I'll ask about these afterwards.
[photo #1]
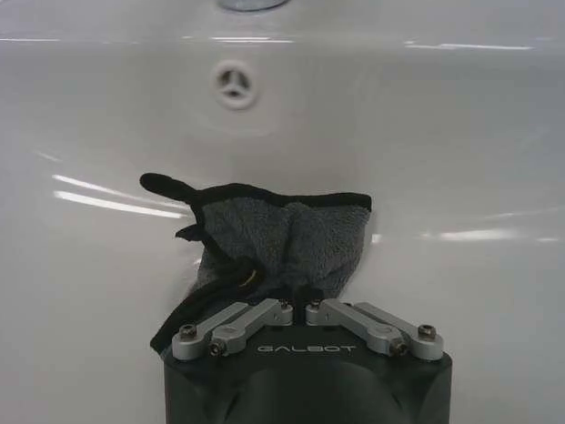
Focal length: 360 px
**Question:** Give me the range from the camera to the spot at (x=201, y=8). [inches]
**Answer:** 9.1 in

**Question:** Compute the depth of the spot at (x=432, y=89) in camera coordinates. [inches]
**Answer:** 7.9 in

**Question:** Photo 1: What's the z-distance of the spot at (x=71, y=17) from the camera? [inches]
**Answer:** 9.7 in

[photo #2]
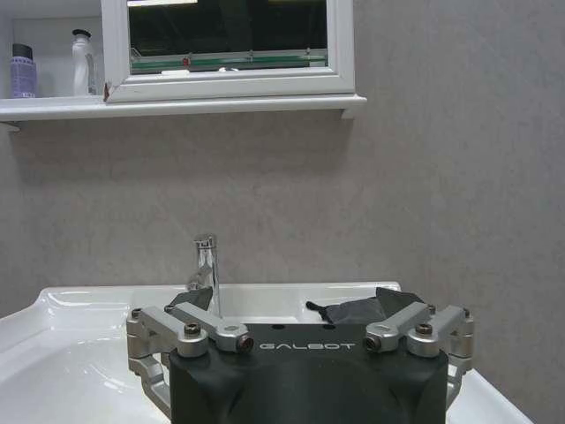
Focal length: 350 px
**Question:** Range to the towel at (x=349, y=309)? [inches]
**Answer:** 26.7 in

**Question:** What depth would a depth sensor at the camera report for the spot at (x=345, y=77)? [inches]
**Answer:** 25.5 in

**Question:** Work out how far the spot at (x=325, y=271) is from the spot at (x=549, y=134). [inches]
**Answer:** 22.8 in

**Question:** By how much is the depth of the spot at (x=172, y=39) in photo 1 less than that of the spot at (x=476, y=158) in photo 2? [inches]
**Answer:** 21.2 in

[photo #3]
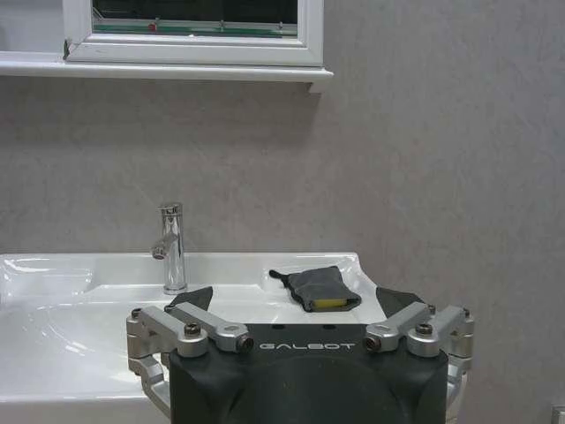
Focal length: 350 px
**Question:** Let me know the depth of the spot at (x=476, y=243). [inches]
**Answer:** 33.0 in

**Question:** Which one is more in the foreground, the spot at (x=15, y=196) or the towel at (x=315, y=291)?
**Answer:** The towel at (x=315, y=291)

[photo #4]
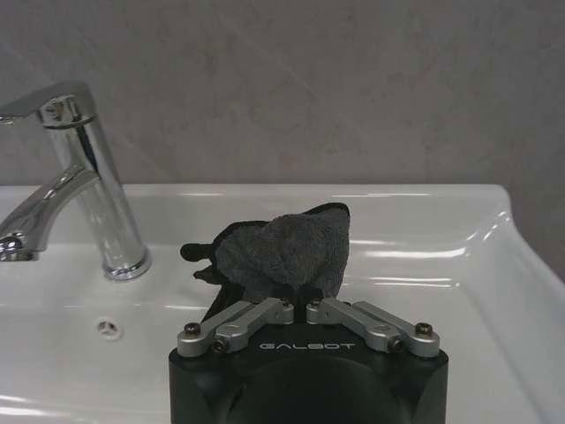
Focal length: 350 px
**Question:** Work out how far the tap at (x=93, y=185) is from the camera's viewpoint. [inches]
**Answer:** 11.8 in

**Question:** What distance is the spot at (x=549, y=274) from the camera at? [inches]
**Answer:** 11.4 in

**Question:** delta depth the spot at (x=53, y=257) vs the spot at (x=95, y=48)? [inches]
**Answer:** 2.7 in

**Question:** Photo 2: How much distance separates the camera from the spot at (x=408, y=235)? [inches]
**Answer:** 30.4 in

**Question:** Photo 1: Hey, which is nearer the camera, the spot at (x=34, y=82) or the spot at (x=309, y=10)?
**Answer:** The spot at (x=309, y=10)

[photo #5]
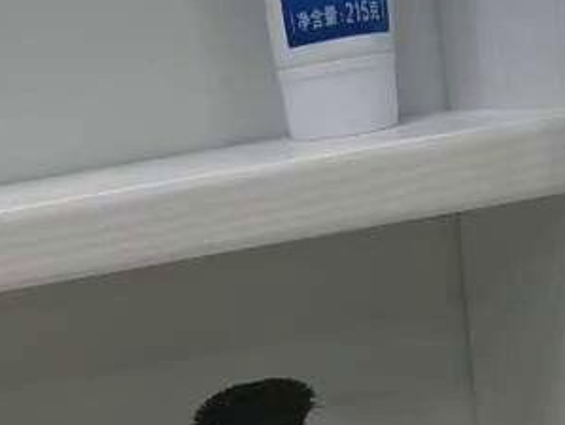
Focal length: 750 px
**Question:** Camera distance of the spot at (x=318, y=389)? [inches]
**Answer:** 10.3 in

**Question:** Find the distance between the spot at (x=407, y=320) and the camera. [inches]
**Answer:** 10.4 in

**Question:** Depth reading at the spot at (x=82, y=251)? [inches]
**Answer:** 6.4 in

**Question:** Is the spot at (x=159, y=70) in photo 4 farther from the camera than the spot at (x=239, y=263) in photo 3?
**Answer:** Nope

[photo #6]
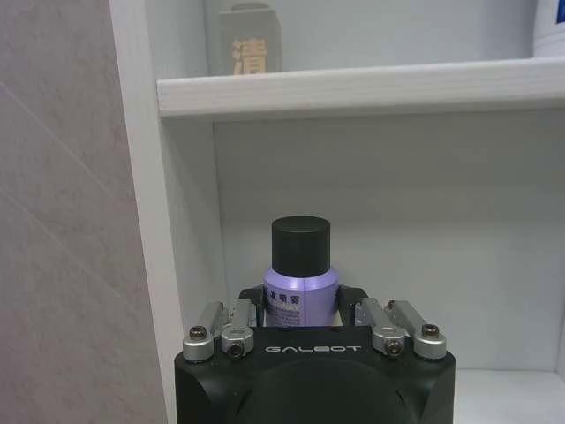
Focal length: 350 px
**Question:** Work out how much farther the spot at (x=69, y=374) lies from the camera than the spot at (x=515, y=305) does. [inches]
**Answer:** 3.2 in

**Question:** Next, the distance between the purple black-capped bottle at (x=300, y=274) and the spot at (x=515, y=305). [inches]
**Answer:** 6.5 in

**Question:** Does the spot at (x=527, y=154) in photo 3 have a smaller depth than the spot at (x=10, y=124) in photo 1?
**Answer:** Nope

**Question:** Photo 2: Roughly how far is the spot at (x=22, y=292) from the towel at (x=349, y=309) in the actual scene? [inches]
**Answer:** 29.7 in

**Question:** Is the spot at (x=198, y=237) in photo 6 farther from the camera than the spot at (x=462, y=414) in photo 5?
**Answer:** Nope

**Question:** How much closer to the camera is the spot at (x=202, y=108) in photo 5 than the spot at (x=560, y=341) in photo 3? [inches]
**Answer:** 25.2 in

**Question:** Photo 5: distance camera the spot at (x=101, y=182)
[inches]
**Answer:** 7.5 in

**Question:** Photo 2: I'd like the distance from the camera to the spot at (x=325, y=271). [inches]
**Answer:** 30.7 in

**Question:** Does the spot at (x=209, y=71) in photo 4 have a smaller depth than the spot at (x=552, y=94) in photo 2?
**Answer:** Yep

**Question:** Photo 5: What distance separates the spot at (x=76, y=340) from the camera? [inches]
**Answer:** 9.7 in

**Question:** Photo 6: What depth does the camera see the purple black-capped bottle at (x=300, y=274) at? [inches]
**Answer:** 8.1 in

